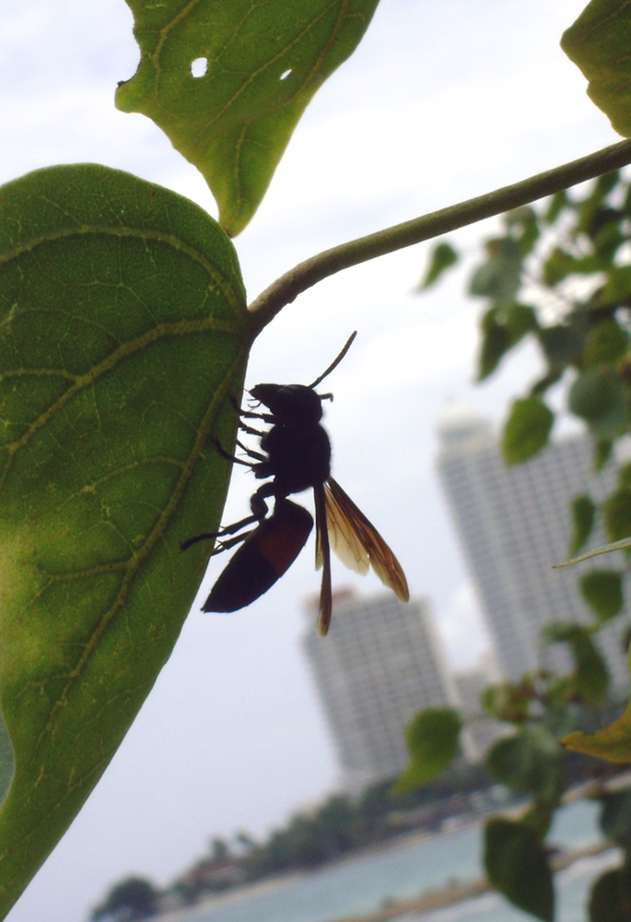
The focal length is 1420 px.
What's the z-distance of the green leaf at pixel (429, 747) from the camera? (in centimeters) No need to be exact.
67 cm

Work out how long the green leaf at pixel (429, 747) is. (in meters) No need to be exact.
0.04 m

